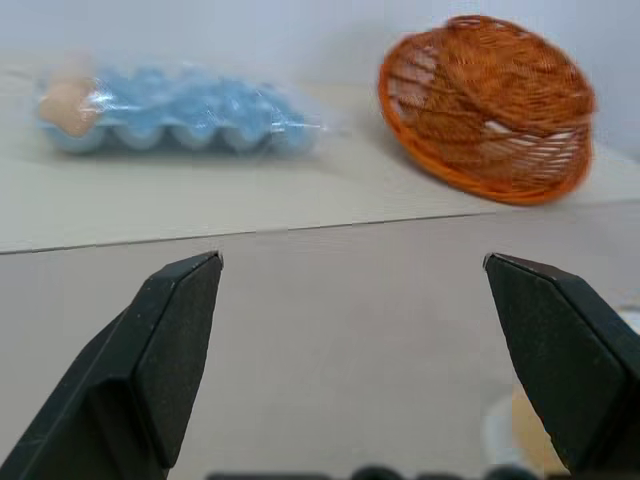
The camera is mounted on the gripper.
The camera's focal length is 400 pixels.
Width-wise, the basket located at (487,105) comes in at 249 millimetres.
